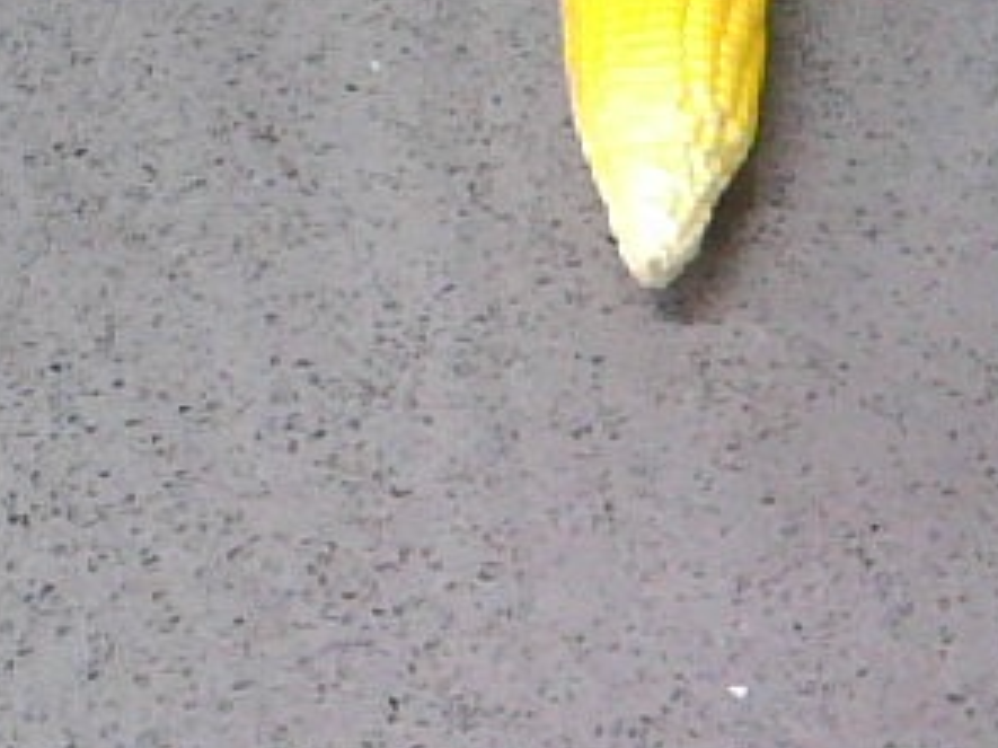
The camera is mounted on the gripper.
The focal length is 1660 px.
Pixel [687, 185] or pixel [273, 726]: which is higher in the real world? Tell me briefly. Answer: Pixel [687, 185] is higher.
